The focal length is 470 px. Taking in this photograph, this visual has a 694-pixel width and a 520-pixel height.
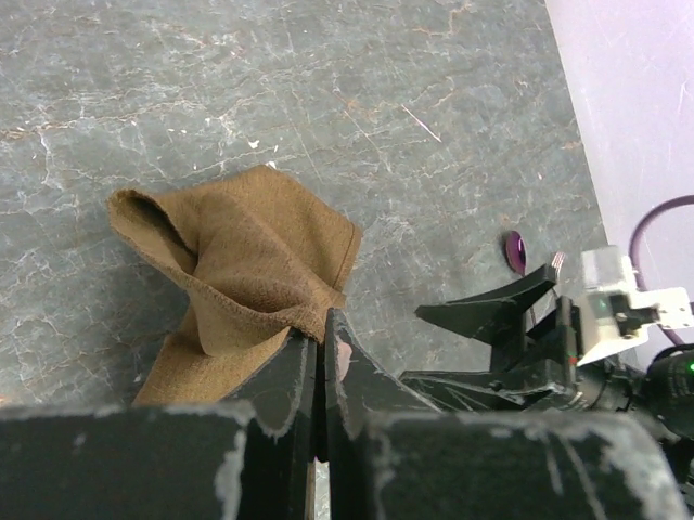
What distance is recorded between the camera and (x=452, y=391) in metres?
0.364

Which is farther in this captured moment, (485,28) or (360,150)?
(485,28)

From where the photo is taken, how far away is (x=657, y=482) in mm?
31

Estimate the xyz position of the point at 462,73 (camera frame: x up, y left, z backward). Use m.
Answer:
(0.253, -0.155, -0.639)

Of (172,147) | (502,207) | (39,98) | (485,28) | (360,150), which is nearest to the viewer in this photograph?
(39,98)

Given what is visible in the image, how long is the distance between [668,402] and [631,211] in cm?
53.5

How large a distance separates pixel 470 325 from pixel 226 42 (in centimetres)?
34.8

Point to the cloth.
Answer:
(241, 255)

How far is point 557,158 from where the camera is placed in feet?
2.406

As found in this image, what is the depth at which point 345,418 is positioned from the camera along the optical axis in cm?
7.0

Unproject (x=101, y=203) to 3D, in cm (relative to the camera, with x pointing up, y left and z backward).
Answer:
(4.3, 18.7, -34.8)

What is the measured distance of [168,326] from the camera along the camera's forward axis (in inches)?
14.07

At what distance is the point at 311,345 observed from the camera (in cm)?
11.1

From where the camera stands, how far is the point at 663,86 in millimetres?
725

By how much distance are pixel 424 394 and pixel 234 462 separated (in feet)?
1.188

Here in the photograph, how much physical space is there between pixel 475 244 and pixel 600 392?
0.866 feet

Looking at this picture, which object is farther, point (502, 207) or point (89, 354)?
point (502, 207)

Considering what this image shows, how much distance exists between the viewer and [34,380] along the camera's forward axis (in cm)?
30.1
